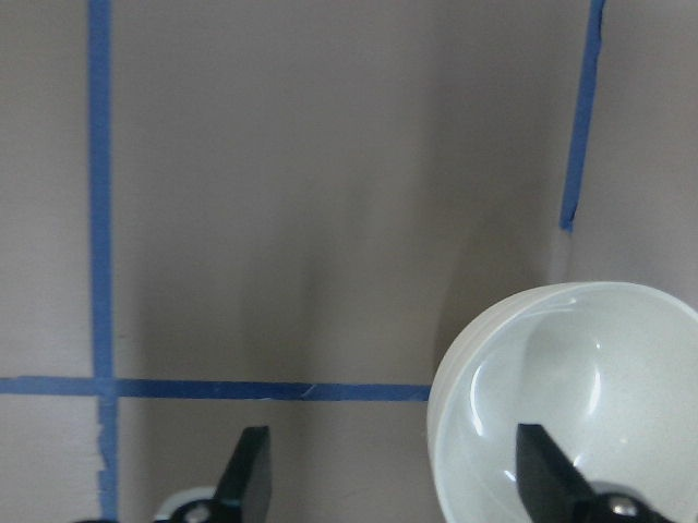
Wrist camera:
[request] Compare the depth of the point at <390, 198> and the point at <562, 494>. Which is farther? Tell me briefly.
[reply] That's the point at <390, 198>.
